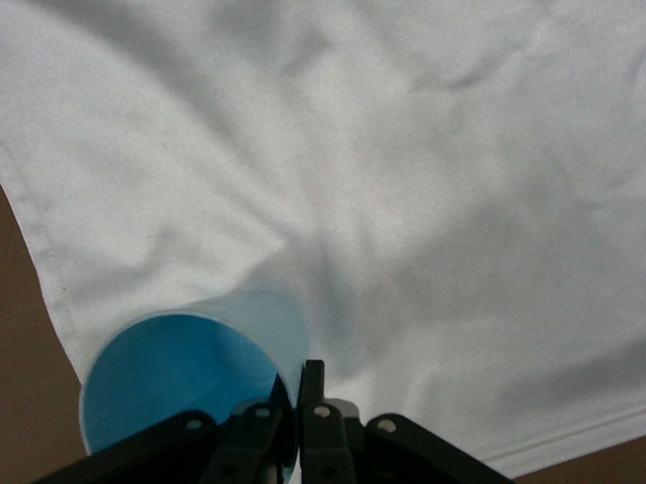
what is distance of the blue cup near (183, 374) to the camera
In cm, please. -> 17.7 centimetres.
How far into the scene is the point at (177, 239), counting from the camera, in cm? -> 20.9 centimetres.
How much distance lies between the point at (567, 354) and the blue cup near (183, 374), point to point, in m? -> 0.197 metres.
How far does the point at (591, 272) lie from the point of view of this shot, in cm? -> 20.8 centimetres.
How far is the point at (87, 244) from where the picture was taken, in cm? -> 20.9 centimetres.
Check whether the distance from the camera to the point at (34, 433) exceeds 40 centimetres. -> No.
